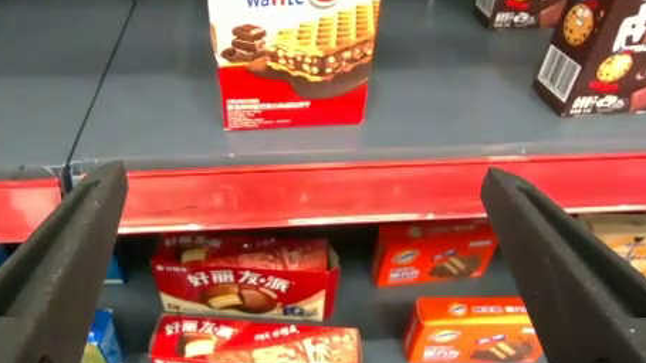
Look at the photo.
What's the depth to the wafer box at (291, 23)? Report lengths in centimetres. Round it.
About 27 cm.

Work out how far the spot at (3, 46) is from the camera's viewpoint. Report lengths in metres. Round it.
About 0.39 m.

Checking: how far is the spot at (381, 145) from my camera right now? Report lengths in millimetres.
About 314 mm.

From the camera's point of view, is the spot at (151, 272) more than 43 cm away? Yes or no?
Yes.

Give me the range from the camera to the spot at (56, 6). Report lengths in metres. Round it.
About 0.45 m.

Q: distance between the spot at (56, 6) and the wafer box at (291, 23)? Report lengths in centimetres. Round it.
About 32 cm.

